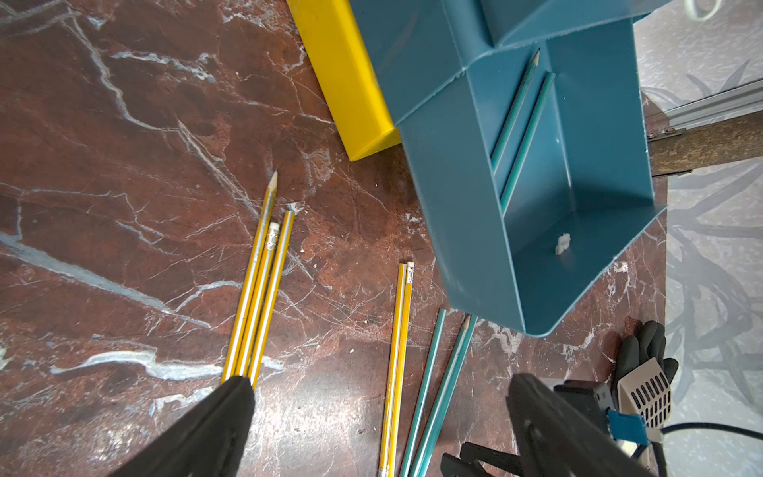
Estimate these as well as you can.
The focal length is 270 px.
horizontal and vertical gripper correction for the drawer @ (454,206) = right 4.1 centimetres and up 3.5 centimetres
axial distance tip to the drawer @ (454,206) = 7.8 centimetres
